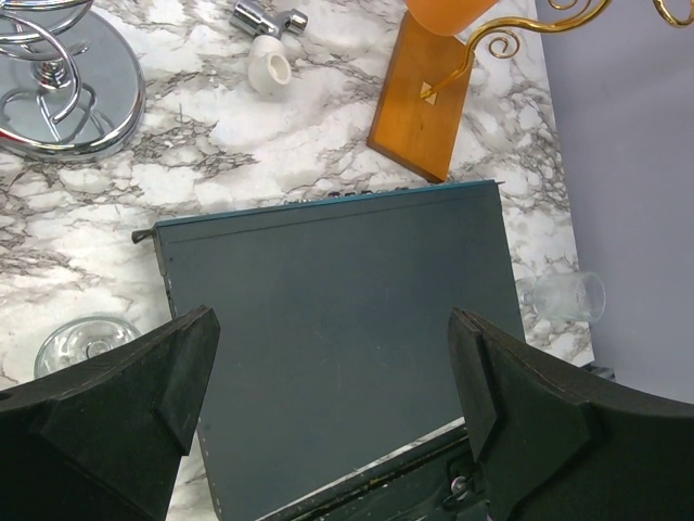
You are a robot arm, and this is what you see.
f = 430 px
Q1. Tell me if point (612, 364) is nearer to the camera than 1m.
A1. yes

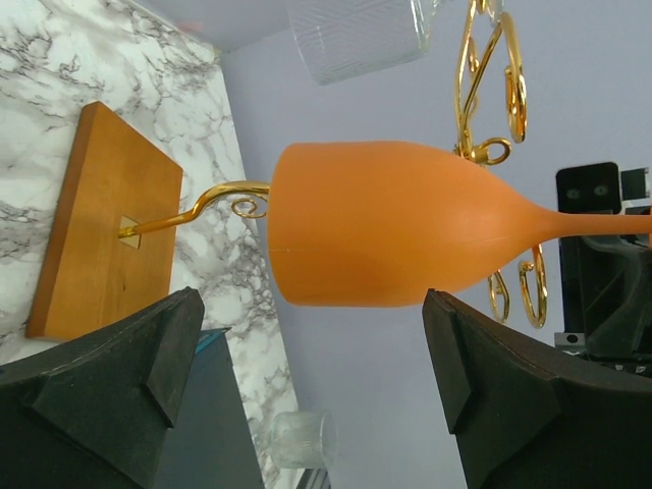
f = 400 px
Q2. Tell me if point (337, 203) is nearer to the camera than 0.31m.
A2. yes

